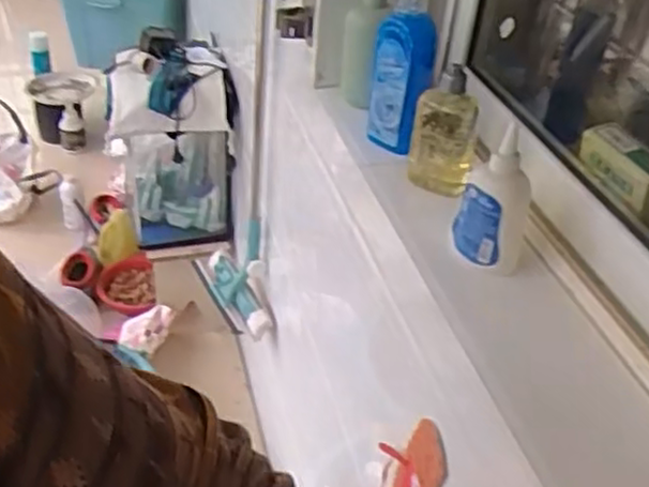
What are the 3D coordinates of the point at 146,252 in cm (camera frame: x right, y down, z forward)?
(-42.2, 2.0, 179.4)

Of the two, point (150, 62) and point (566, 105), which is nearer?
point (566, 105)

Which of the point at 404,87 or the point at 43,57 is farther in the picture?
the point at 43,57

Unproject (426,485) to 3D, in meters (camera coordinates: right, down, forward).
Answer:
(0.099, 0.234, 0.741)

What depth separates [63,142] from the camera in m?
2.443

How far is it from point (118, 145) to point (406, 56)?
4.449 ft

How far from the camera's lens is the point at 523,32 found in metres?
1.034

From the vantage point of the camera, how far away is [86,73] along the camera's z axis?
2.460m

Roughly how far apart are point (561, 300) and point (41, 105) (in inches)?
82.26

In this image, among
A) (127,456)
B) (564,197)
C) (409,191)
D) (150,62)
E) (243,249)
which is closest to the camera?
(127,456)

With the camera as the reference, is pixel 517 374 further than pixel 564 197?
No

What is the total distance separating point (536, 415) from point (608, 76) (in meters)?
0.587

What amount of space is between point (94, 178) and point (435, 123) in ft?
5.224

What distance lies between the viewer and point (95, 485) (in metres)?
0.298

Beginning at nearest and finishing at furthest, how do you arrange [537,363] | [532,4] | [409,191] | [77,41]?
1. [537,363]
2. [409,191]
3. [532,4]
4. [77,41]

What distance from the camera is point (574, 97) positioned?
3.516 feet

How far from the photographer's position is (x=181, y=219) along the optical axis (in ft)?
5.811

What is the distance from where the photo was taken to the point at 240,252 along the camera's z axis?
1862 mm

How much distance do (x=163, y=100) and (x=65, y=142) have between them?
1.065 meters

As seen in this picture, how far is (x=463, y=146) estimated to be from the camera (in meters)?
0.822

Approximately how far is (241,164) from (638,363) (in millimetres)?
1259

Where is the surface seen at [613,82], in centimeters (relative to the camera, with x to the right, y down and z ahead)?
(38.9, -21.7, 104.3)

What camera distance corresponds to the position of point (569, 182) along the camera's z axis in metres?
0.745
